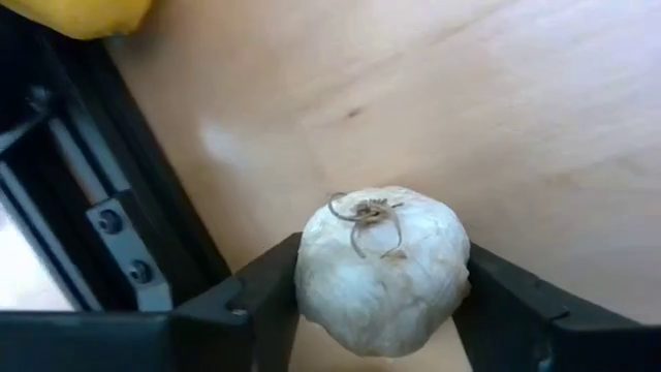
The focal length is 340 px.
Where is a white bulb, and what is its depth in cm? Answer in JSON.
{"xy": [382, 264], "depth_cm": 7.8}
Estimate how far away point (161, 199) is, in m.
0.131
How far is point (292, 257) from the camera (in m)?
0.085
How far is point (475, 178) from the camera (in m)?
0.100
